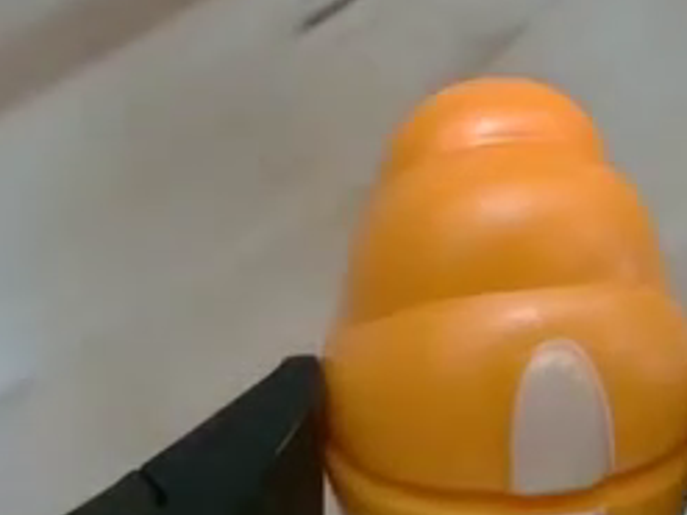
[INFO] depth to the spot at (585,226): 0.091 metres
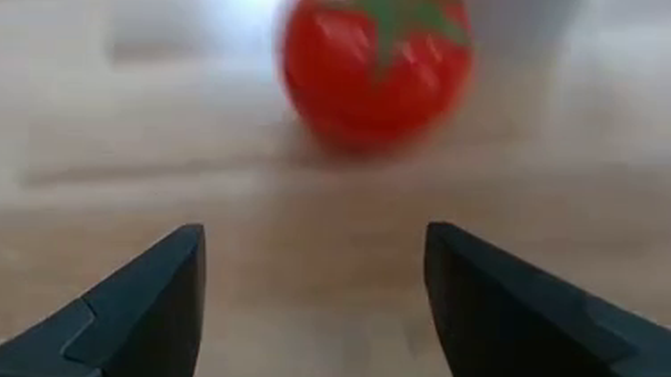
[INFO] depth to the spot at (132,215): 0.157 metres
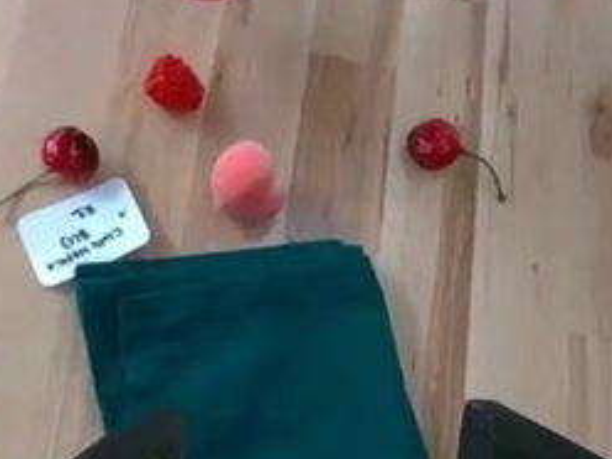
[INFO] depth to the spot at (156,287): 0.321 metres
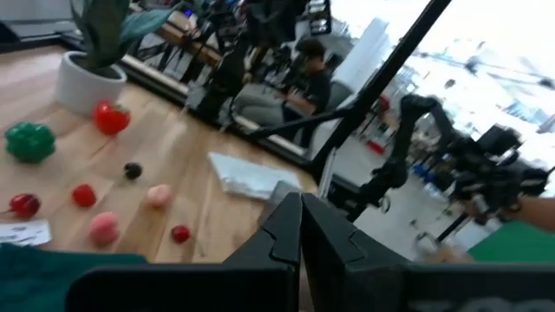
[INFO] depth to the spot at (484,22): 3.401 metres
